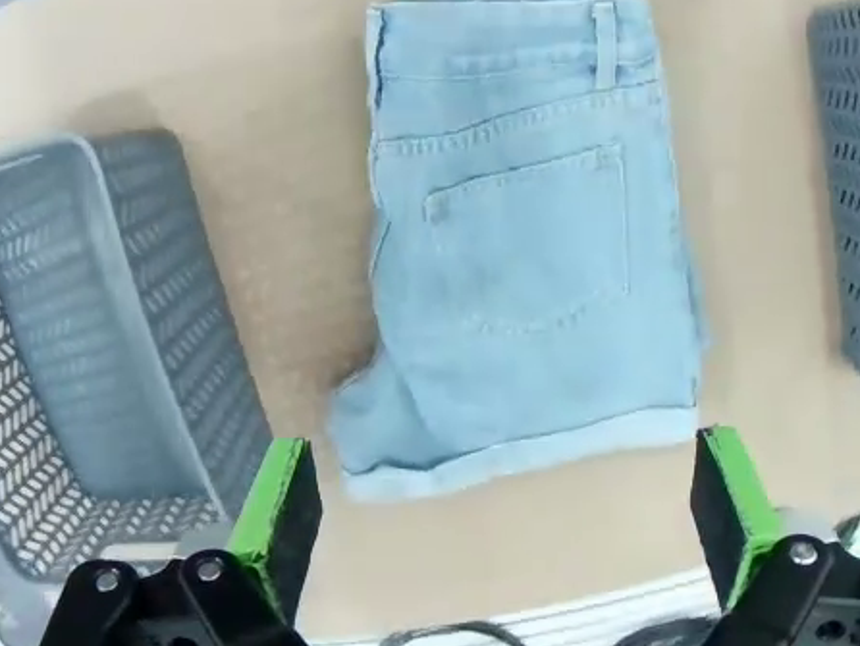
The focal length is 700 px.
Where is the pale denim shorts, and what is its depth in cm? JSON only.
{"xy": [529, 243], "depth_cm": 44.4}
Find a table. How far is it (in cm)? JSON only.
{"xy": [164, 12], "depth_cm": 42.7}
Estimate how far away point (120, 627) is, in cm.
7.9
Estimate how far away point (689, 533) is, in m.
0.53
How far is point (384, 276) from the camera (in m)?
0.44
